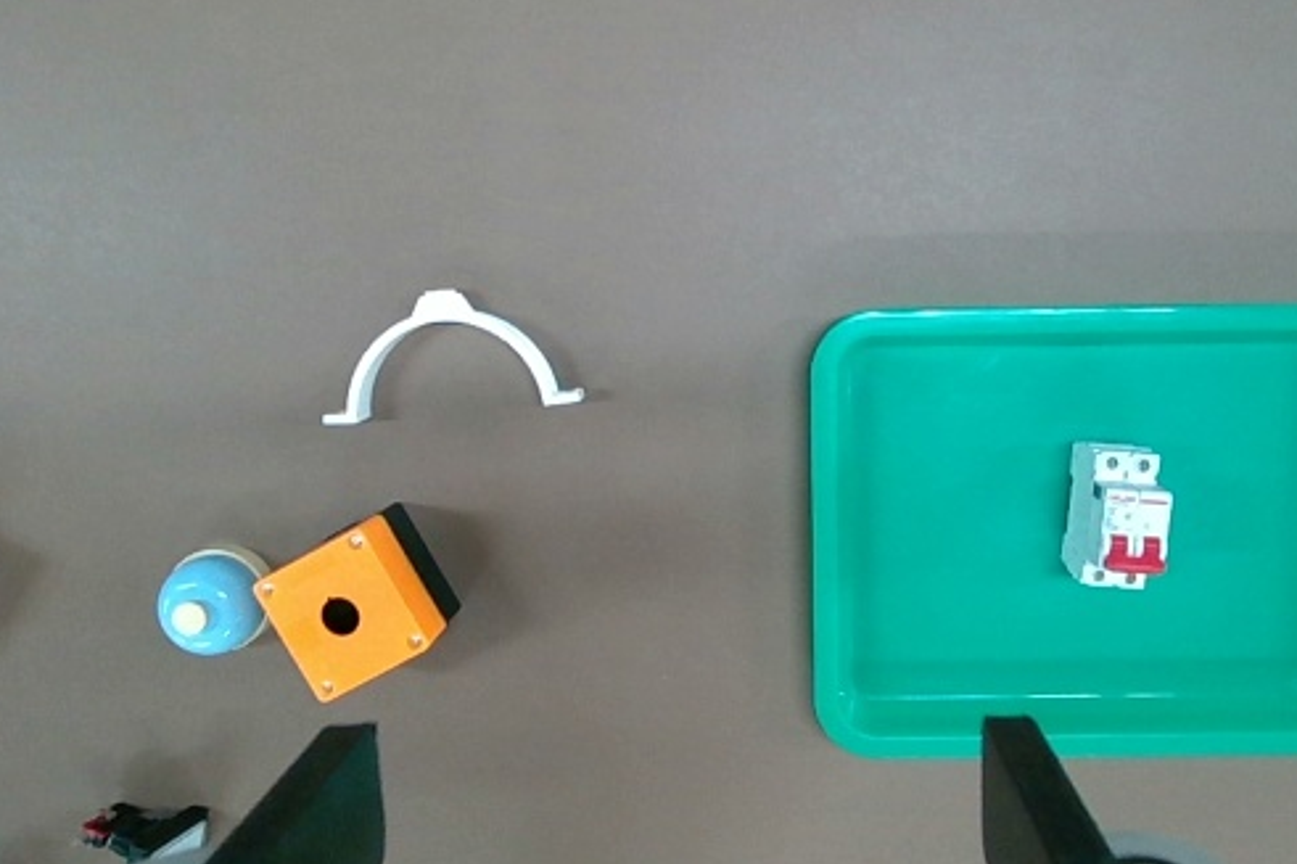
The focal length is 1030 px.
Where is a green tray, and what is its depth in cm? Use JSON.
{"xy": [949, 413], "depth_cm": 60.4}
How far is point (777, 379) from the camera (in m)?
0.60
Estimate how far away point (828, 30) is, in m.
0.58
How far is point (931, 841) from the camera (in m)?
0.64
